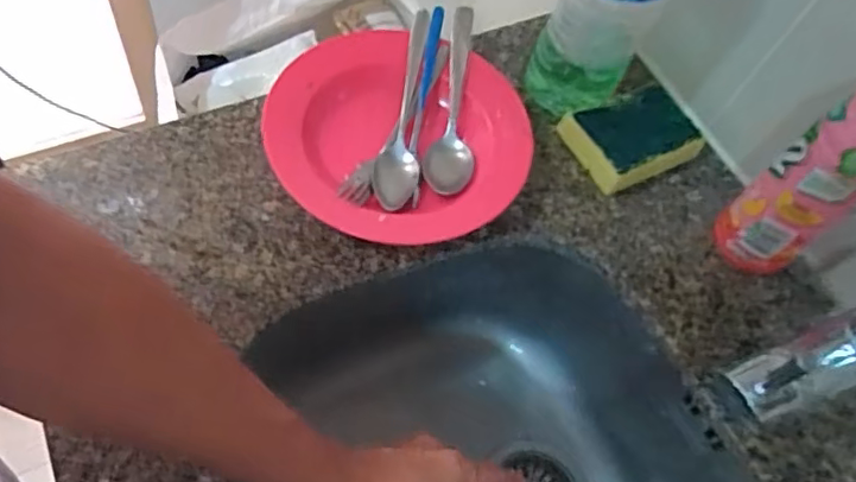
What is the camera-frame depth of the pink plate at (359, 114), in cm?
57.6
